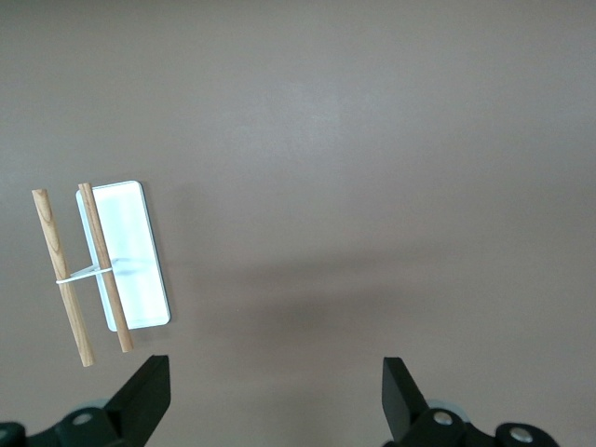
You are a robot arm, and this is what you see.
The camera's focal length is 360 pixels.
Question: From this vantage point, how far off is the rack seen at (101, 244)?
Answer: Roughly 48.3 centimeters.

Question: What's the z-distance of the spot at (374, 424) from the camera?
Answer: Roughly 61.5 centimeters.

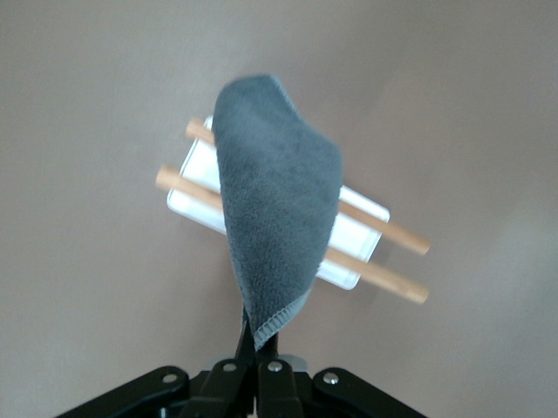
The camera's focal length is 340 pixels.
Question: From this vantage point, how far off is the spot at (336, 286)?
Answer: Roughly 41.0 centimeters.

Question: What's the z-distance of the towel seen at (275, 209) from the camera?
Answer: Roughly 17.5 centimeters.

